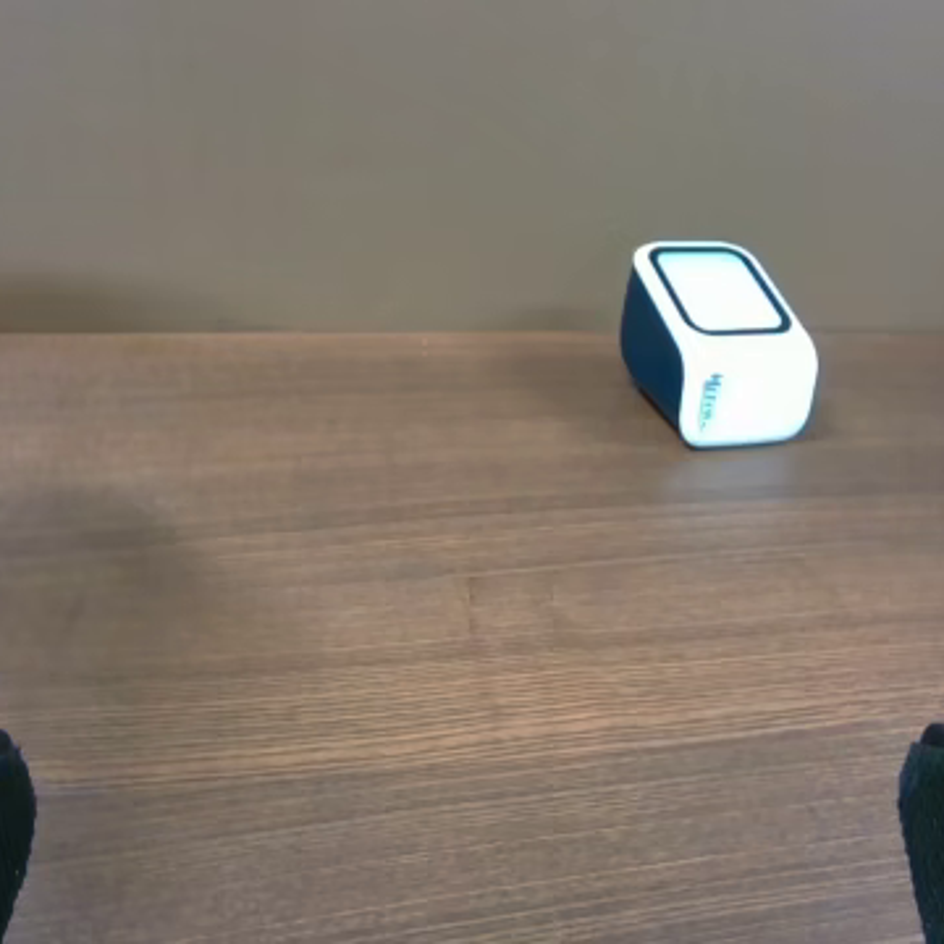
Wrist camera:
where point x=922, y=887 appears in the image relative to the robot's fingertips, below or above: Below
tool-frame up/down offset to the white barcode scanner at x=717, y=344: 73 millimetres down
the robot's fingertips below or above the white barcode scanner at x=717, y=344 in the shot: Below
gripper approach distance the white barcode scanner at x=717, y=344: 392 millimetres
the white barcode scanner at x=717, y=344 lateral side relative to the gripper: Right
